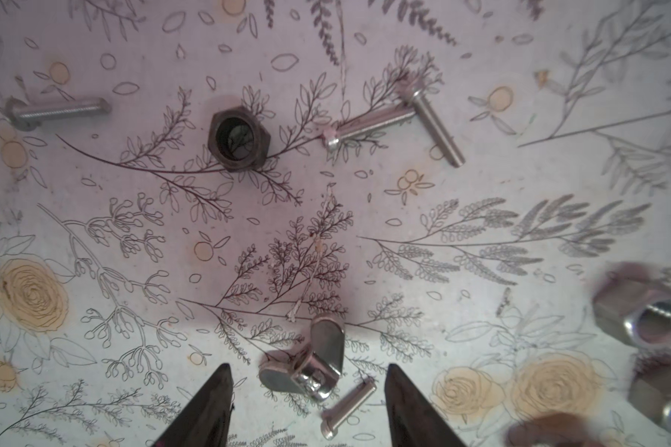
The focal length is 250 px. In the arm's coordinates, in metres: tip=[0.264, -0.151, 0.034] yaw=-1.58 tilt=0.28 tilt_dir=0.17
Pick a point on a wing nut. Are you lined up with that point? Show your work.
Wing nut: pixel (302, 367)
Where the gripper would land: (314, 334)
Gap right in the image: about -0.006 m
Gap up in the image: about -0.015 m
Image right, in the arm's axes = (cos(yaw), sin(yaw)) = (cos(-1.58), sin(-1.58)) = (-0.009, -1.000)
Image up, in the arm's axes = (-sin(yaw), cos(yaw)) = (1.000, -0.009)
Move = gap right * image right + gap up * image up = -0.006 * (-0.009, -1.000) + (-0.015) * (1.000, -0.009) = (-0.015, 0.006) m
New position = tip + move = (0.264, -0.151) + (-0.015, 0.006) = (0.249, -0.145) m
Length of the move = sqrt((-0.015)^2 + 0.006^2) = 0.016 m
Lined up (within 0.02 m)? 0.016 < 0.02, so yes
